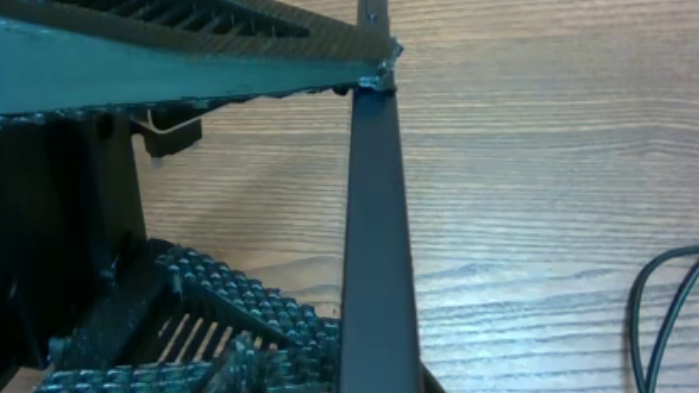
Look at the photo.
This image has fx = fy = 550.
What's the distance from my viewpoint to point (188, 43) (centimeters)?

approx. 8 cm

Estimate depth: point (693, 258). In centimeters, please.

approx. 34 cm

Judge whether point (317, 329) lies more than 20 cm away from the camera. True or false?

false

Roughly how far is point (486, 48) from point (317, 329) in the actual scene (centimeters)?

approx. 33 cm

